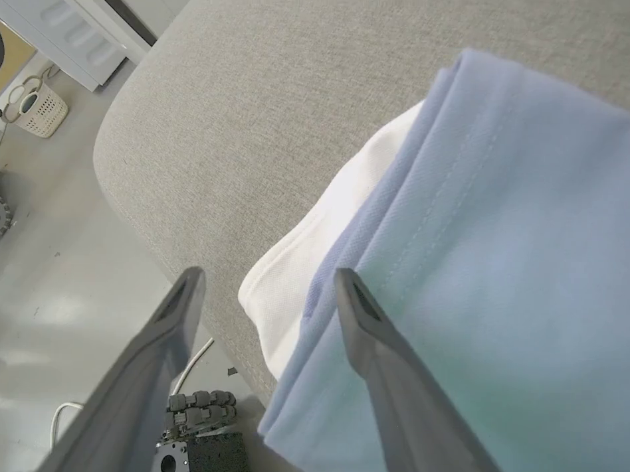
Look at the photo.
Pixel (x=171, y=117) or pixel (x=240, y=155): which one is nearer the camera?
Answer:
pixel (x=240, y=155)
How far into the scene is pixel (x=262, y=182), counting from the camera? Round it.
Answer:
21 cm
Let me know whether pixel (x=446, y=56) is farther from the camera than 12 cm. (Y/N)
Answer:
Y
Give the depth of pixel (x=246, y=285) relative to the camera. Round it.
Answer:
20 cm
